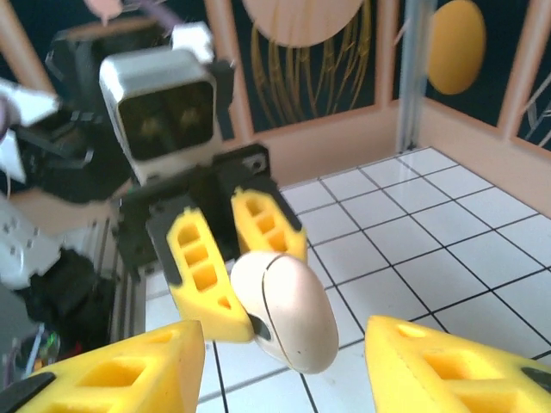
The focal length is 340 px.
The camera is separated from the case at (288, 305) by 119 mm.
Measured from the camera, the point at (457, 139) is 747 mm away.
Between the point at (444, 358) and the point at (181, 60), the greater distance from the camera belongs to the point at (181, 60).
distance from the case at (288, 305) to the point at (175, 194) is roughly 95 mm
Of the point at (374, 247) and the point at (288, 288), the camera is closer to the point at (288, 288).
The estimated depth of the point at (529, 153) from the camera is 590 mm.
The scene depth at the point at (175, 194) is 181 mm.
